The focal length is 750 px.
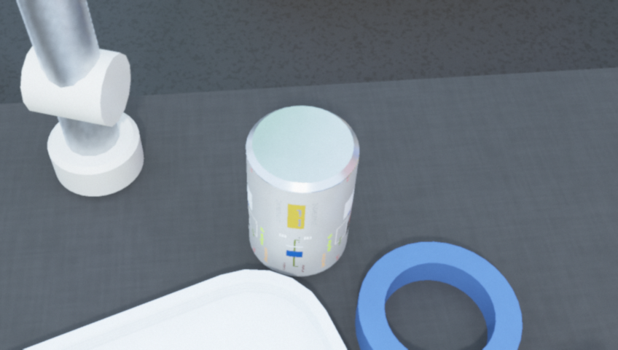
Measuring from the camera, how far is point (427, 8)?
69.67 inches

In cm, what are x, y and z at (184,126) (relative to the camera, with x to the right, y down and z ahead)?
(-10.6, -4.1, 63.6)

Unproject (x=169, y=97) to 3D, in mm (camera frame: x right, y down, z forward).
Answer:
(-122, -68, 657)

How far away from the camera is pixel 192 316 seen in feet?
1.715

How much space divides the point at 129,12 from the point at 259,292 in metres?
1.324

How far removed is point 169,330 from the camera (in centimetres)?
51.5

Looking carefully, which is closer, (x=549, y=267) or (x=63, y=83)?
(x=63, y=83)

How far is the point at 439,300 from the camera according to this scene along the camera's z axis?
0.542 meters

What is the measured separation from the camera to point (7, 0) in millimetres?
1726

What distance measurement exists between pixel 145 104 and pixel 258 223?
19.7cm

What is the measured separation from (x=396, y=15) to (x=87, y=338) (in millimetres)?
1390

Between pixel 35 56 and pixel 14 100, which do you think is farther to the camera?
pixel 14 100

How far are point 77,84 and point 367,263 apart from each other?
0.243 metres

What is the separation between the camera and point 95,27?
1681mm

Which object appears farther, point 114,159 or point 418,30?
point 418,30

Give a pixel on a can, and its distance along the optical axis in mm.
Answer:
[300, 189], 465 mm

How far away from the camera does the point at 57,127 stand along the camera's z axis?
58.4cm

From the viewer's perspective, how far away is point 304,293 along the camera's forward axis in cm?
51.5
